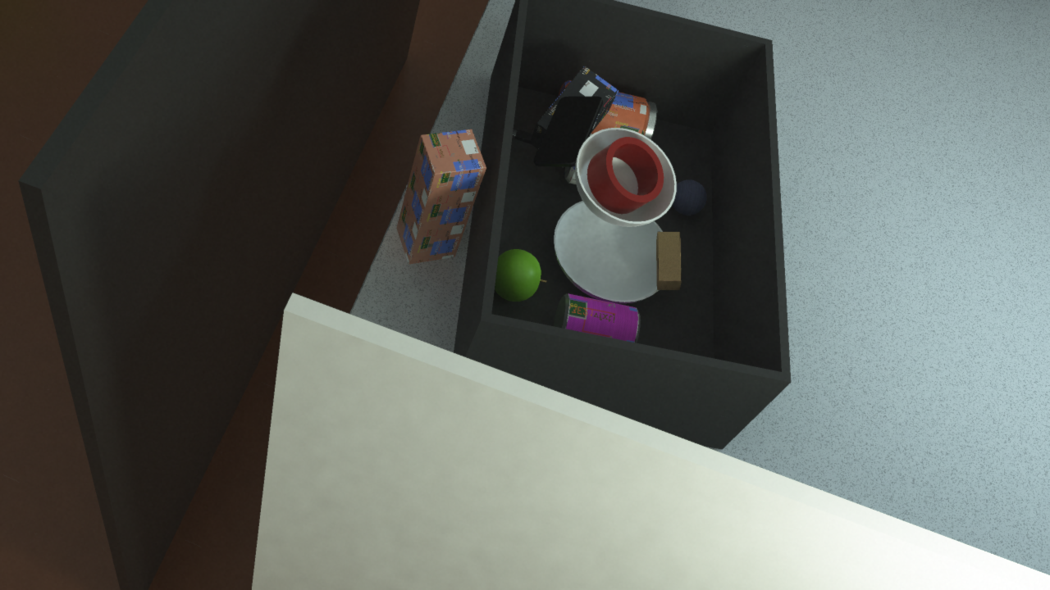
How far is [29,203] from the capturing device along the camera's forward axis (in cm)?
94.9

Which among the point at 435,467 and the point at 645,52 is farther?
the point at 645,52

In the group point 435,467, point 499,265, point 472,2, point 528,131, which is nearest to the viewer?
point 435,467

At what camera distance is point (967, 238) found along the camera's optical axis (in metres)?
1.876

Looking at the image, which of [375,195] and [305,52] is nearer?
[305,52]

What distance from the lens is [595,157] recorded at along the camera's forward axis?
150.6 centimetres

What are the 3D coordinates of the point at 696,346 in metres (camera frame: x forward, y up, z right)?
(1.618, -0.077, 0.257)

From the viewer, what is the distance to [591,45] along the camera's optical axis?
1703 mm

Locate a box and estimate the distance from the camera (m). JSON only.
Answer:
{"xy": [440, 195], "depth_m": 1.435}

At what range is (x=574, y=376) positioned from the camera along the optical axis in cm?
139.3

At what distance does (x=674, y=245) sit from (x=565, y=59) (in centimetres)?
37.1

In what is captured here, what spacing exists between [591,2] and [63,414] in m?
1.422

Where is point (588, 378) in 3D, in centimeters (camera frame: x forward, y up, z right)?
(139.3, -10.7, 8.2)

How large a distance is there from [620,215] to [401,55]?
1502mm

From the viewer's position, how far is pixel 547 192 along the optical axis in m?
1.697

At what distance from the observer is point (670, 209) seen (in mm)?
1741

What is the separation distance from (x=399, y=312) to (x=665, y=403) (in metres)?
0.394

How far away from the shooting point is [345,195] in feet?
8.921
